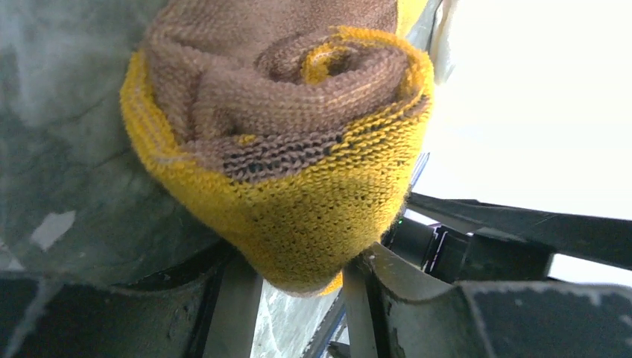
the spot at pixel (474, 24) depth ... 330 mm
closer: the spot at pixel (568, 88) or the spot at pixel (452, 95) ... the spot at pixel (452, 95)
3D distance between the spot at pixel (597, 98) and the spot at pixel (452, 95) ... 326 mm
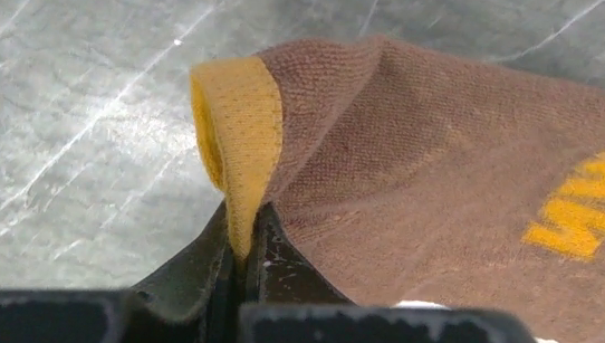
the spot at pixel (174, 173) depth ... 220 mm
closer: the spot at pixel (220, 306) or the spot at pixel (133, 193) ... the spot at pixel (220, 306)
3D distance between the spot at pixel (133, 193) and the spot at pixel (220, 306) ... 168 mm
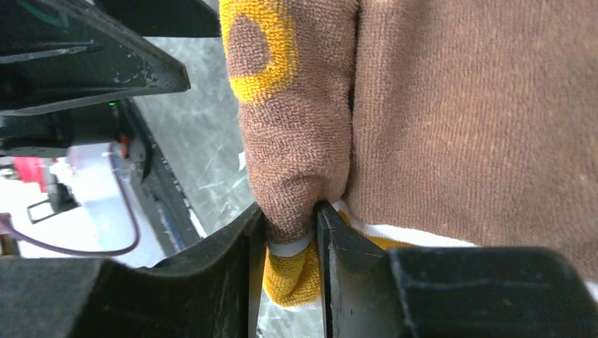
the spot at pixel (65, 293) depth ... 31 mm
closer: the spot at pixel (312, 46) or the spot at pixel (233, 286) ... the spot at pixel (233, 286)
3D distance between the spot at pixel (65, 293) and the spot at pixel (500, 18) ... 131 mm
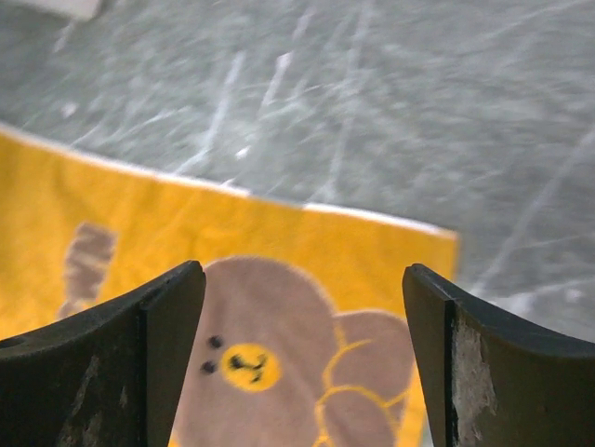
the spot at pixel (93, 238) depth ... 350 mm
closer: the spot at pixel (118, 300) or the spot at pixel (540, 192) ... the spot at pixel (118, 300)
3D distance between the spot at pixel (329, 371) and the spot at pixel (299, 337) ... 31 mm
